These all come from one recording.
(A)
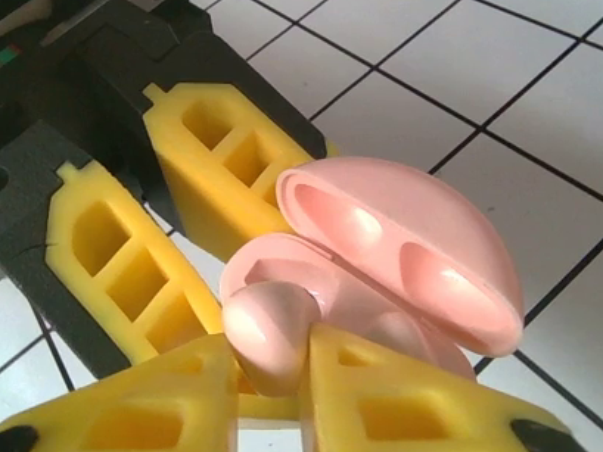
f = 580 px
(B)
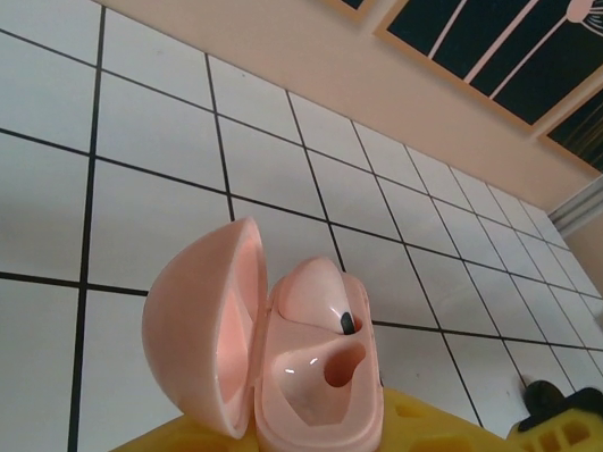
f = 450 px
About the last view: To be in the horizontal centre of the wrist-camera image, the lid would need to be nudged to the right.
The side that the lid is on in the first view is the right.
